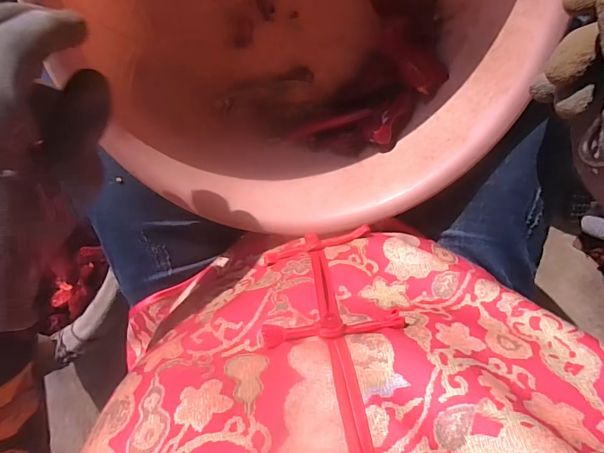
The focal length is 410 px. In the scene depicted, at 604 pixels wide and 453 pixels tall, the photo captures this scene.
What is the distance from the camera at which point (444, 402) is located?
0.633ft

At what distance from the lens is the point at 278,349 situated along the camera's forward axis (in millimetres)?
218

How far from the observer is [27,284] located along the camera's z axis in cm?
21.0

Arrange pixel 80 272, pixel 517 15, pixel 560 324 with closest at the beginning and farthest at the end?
pixel 560 324 → pixel 517 15 → pixel 80 272

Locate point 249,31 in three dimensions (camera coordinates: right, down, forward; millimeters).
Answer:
(-44, -166, 347)

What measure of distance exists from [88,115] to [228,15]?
0.17 meters

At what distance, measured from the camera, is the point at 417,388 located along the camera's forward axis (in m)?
0.20

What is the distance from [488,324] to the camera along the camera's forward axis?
0.24 meters

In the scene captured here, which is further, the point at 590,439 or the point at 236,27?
the point at 236,27

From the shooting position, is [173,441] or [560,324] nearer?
[173,441]

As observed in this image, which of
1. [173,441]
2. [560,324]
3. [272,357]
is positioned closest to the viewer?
[173,441]

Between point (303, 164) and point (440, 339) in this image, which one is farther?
point (303, 164)

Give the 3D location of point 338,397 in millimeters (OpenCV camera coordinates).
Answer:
(18, 83, 199)

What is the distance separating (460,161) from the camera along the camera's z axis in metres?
0.32

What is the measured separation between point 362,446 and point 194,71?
1.030ft

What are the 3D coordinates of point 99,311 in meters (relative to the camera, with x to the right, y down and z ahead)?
(-0.249, 0.104, 0.498)

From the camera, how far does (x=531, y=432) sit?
17.4 centimetres

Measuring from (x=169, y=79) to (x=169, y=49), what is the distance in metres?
0.02

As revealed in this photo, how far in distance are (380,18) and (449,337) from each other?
26.0 centimetres

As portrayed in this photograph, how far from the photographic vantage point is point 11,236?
193 millimetres

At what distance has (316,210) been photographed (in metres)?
0.35

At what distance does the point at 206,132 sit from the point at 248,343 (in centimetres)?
22.0

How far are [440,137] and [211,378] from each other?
252 mm
